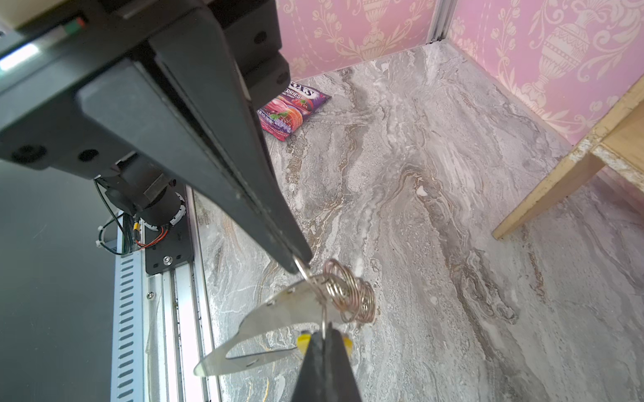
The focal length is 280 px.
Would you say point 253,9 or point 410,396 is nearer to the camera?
point 253,9

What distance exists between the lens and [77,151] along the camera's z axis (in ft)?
0.325

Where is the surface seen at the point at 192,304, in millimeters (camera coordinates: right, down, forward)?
(-191, 142, 422)

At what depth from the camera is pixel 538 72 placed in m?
0.578

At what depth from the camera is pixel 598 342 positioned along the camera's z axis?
375 millimetres

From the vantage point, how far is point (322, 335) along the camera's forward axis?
90 mm

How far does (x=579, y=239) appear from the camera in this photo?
1.464ft

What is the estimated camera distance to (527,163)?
526mm

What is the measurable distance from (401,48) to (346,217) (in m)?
0.575

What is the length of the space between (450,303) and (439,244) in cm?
8.6

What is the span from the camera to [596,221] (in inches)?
18.13

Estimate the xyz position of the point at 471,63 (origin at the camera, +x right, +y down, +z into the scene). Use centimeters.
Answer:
(37.9, -32.7, 68.8)

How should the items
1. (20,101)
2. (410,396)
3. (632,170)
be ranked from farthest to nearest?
(410,396) > (632,170) > (20,101)

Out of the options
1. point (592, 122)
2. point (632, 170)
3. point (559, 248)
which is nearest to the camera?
point (632, 170)

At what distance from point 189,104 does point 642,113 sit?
0.394 metres

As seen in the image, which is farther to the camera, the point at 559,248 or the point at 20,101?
the point at 559,248

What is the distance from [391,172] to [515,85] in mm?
393

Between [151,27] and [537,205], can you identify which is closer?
[151,27]

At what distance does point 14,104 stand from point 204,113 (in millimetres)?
47

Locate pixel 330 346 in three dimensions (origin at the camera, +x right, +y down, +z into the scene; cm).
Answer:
(0.3, 4.0, 8.5)

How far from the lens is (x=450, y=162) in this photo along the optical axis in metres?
0.535

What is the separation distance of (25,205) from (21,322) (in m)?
0.217

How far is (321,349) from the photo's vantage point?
84 mm
